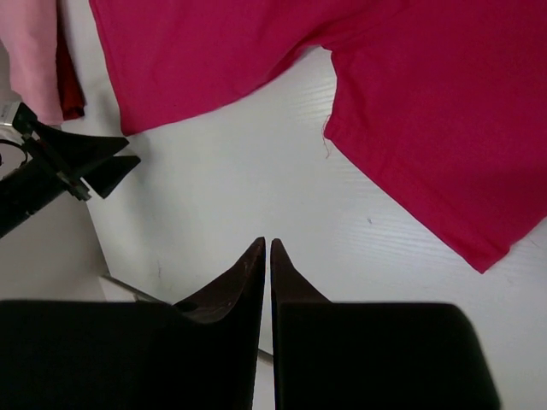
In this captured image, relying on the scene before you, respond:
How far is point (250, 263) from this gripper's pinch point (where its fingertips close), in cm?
3.8

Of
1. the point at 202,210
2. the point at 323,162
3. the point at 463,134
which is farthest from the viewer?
the point at 202,210

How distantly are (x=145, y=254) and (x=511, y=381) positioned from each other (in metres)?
0.543

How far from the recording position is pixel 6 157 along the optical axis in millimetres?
670

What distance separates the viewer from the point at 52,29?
1.665ft

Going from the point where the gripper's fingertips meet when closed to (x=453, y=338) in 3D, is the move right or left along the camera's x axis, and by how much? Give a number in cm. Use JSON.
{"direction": "right", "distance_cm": 2.2}

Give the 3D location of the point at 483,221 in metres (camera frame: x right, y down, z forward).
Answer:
(0.129, 0.012, 0.212)

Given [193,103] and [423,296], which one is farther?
[193,103]

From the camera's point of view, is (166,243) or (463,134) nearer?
(463,134)

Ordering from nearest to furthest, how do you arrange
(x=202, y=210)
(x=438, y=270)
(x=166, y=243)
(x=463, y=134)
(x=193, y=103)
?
(x=463, y=134) < (x=438, y=270) < (x=193, y=103) < (x=202, y=210) < (x=166, y=243)

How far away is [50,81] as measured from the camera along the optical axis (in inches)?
21.01

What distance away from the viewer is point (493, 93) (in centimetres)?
18.9

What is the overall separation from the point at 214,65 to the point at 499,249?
0.946 ft

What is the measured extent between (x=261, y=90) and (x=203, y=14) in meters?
0.098

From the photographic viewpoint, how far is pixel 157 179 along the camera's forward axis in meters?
0.481

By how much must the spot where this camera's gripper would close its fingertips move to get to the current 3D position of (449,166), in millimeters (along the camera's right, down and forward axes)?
(115, -42, 67)

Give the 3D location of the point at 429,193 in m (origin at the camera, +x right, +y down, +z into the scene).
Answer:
(0.102, -0.006, 0.231)

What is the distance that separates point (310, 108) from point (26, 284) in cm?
75.8

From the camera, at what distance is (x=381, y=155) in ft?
0.804

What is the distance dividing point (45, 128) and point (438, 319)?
515 mm

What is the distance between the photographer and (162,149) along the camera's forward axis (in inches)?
17.57

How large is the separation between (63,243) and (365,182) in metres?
0.754

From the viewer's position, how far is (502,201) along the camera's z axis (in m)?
0.202

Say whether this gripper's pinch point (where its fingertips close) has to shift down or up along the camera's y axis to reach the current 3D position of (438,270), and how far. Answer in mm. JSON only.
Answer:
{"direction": "down", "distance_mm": 31}

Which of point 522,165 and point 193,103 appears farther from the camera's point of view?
point 193,103

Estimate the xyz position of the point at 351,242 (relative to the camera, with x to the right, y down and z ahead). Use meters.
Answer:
(0.061, 0.034, 0.289)

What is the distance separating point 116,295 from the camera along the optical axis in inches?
30.24
